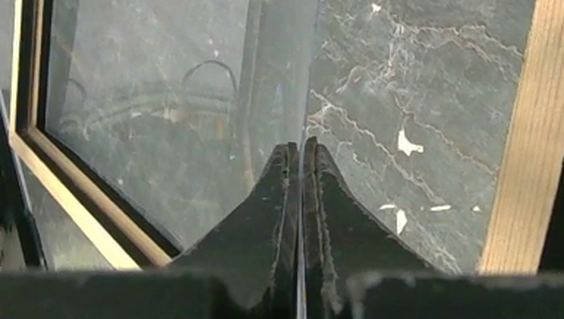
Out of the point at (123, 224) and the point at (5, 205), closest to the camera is the point at (123, 224).
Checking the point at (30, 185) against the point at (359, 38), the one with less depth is the point at (359, 38).
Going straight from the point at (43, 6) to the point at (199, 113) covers 23 centimeters.
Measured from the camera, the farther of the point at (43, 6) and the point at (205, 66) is the point at (43, 6).
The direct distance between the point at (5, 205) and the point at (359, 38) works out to 44 centimeters.
